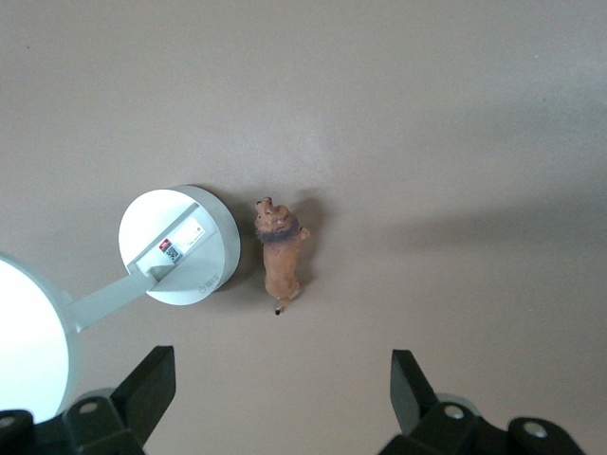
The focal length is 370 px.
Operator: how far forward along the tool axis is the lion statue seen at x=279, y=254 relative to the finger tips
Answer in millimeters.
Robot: 141 millimeters
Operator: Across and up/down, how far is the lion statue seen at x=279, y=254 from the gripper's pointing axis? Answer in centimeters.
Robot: left: 1.2 centimeters and up: 3.1 centimeters
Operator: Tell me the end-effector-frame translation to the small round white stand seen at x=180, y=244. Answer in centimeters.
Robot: left: 11.5 centimeters, up: 3.2 centimeters and forward: 20.3 centimeters
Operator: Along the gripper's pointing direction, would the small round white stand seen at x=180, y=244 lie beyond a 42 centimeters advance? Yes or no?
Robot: no
